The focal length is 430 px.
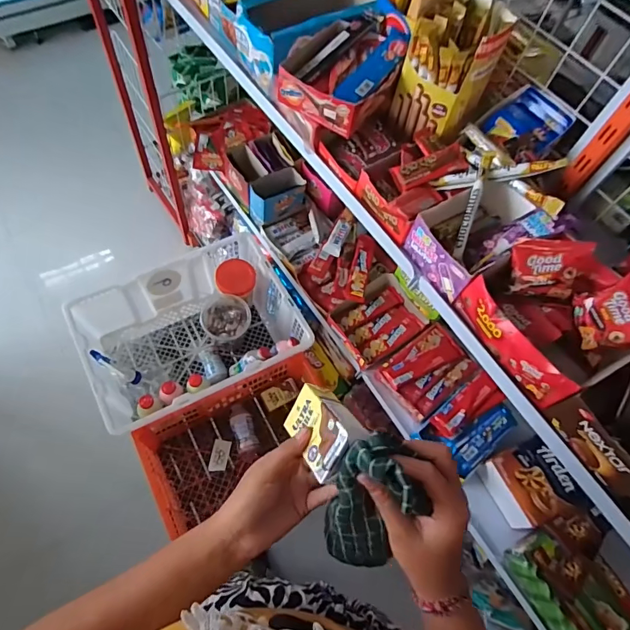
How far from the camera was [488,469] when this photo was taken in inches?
35.23

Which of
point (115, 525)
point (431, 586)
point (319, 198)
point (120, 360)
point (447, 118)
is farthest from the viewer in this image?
point (115, 525)

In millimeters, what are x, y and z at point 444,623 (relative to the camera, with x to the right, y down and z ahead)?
(108, 259, 347)

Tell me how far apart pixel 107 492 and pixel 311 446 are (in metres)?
2.314

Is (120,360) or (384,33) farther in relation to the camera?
(120,360)

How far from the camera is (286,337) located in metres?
1.073

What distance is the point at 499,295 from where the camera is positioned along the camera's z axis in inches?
24.22

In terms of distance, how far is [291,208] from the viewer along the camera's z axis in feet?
3.671

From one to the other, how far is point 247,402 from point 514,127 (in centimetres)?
74.7

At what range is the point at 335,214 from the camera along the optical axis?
1.145 meters

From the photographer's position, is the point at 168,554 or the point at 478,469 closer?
the point at 168,554

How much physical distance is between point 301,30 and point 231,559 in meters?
0.793

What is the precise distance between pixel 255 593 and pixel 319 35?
0.819m

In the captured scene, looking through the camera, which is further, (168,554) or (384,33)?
(384,33)

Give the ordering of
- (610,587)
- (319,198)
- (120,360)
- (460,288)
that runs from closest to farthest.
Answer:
(460,288), (610,587), (120,360), (319,198)

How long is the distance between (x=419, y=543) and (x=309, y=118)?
25.07 inches

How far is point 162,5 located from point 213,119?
29.5 cm

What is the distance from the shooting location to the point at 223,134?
1.206m

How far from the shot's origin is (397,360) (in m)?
0.981

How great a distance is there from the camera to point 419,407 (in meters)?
0.933

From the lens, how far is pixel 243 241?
3.560 ft

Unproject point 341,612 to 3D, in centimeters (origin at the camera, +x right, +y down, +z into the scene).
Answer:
(2.6, 29.4, 40.2)

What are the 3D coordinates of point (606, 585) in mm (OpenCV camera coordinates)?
(525, 489, 774)
